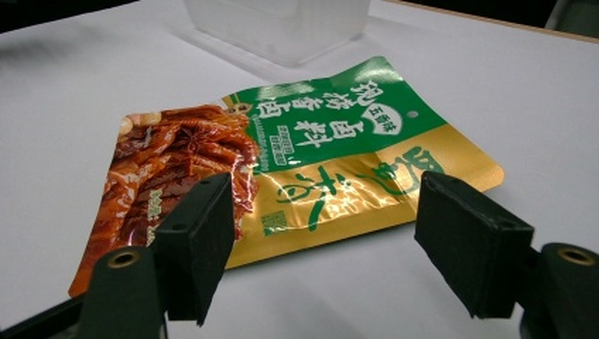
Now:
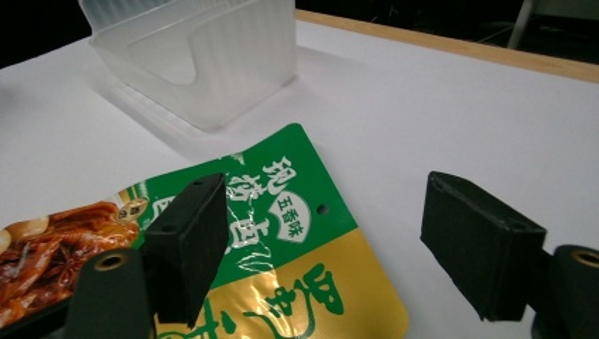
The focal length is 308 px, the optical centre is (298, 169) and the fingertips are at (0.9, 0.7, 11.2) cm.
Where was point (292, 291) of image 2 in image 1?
[394, 164]
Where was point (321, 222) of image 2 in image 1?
[412, 121]
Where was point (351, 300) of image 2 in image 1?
[449, 165]
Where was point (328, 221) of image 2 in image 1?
[419, 120]
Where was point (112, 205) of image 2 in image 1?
[217, 107]
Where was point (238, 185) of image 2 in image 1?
[330, 98]
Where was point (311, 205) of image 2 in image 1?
[401, 111]
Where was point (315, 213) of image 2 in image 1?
[406, 116]
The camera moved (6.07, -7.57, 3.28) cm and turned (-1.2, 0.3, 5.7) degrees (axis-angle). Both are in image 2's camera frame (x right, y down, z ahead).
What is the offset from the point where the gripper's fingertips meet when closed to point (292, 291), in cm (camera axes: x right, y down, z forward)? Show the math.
Same point in image 1: (394, 164)
Lens distortion: small
With the camera's turn undone = (394, 164) rotated by (1.2, -0.3, -5.7) degrees = (391, 148)
Parallax in y = 148 - 291 = -143 px
Pixels from centre = 148 - 169 = -21 px
Depth = (focal length · move down - pixels from centre · move ahead) / parallax = (308 · (-7.57) - (-21) · 3.28) / (-143) = (-2331.56 - (-68.88)) / (-143) = -2262.68 / (-143) = 15.8 cm
Right of the camera = (x - centre x) · depth / focal length = (292 - 298) · 15.8 / 308 = -0.3 cm
Down from the camera = (y - centre y) · depth / focal length = (291 - 169) · 15.8 / 308 = 6.3 cm
From the fingertips = (right, down, depth) - fingertips = (-0.3, 6.3, 15.8) - (0.9, 0.7, 11.2) = (-1.2, 5.6, 4.6) cm
Would closing now pinch that exact spot? no
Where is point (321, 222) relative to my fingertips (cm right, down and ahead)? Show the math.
Same point in image 1: (412, 121)
Lens distortion: small
With the camera's turn undone = (412, 121) rotated by (1.2, -0.3, -5.7) degrees = (405, 103)
Parallax in y = 103 - 222 = -119 px
Pixels from centre = 103 - 169 = -66 px
Depth = (focal length · move down - pixels from centre · move ahead) / parallax = (308 · (-7.57) - (-66) · 3.28) / (-119) = (-2331.56 - (-216.48)) / (-119) = -2115.08 / (-119) = 17.8 cm
Right of the camera = (x - centre x) · depth / focal length = (321 - 298) · 17.8 / 308 = 1.3 cm
Down from the camera = (y - centre y) · depth / focal length = (222 - 169) · 17.8 / 308 = 3.1 cm
From the fingertips = (right, down, depth) - fingertips = (1.3, 3.1, 17.8) - (0.9, 0.7, 11.2) = (0.4, 2.4, 6.6) cm
Would closing now pinch that exact spot? no
